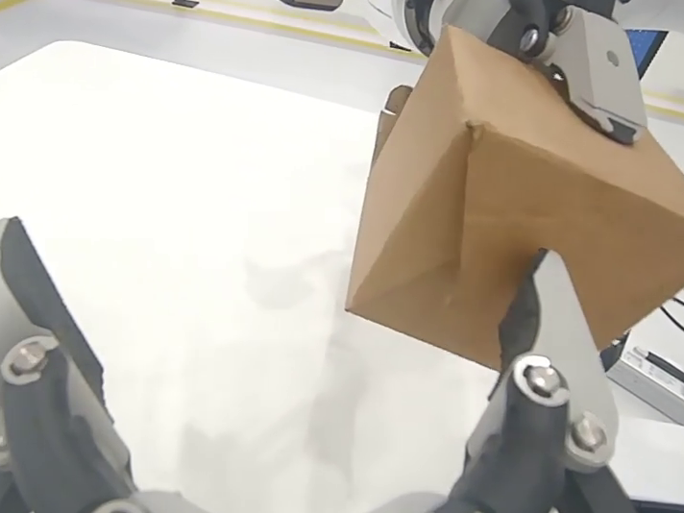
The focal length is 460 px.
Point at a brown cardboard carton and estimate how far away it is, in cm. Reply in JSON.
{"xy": [486, 171], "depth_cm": 11.4}
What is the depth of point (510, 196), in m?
0.117
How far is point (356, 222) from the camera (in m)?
0.432
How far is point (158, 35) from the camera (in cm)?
246.3
